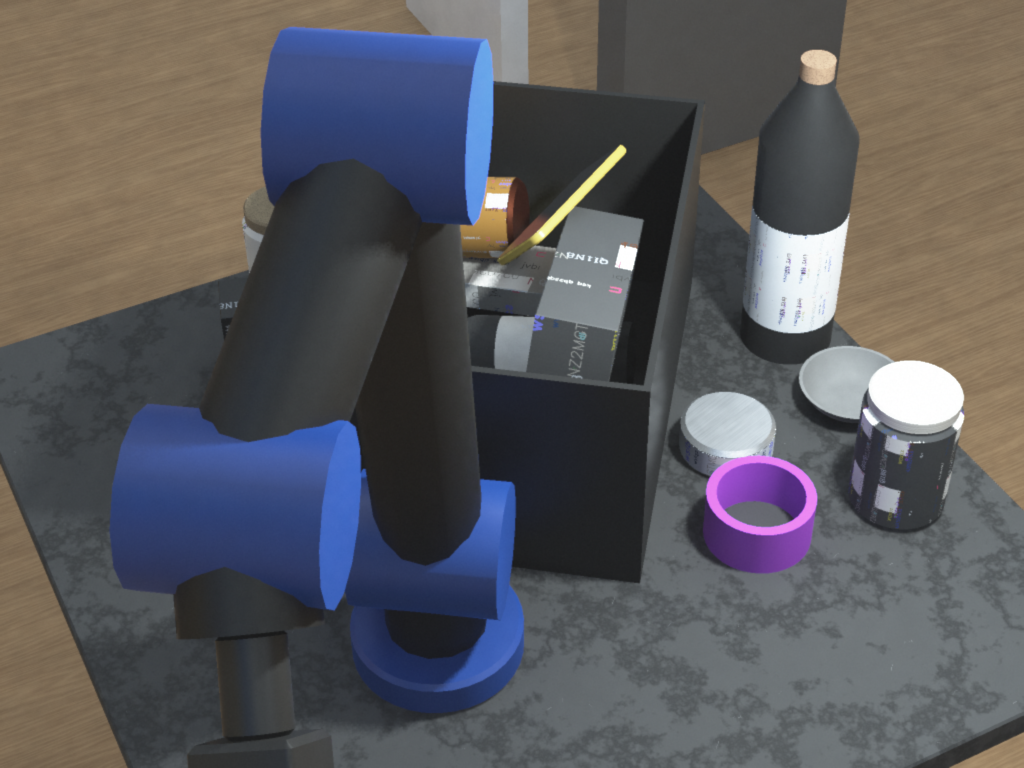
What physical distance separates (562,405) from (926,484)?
339mm

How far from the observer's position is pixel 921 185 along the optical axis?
307.6 centimetres

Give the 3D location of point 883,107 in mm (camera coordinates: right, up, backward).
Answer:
(678, 504, -3252)

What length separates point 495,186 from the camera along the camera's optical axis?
1.613 metres

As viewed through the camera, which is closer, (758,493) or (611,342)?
(611,342)

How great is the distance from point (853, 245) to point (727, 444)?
4.796 ft

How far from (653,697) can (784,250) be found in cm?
44.0

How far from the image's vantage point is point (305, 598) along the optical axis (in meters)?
0.971

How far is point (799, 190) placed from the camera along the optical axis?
156.3 centimetres

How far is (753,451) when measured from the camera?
61.74 inches

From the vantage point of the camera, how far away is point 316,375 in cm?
97.8

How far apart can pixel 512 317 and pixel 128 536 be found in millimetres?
648

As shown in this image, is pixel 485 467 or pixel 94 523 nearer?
pixel 485 467

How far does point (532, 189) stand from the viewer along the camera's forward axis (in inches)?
68.41

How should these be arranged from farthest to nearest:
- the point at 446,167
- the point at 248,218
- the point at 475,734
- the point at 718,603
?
1. the point at 248,218
2. the point at 718,603
3. the point at 475,734
4. the point at 446,167

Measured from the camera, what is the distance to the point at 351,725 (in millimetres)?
1396

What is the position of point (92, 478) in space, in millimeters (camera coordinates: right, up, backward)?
(-376, -85, -1599)

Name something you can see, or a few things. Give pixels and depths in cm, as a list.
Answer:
- jar (906,445): 146.7 cm
- phone (561,206): 154.0 cm
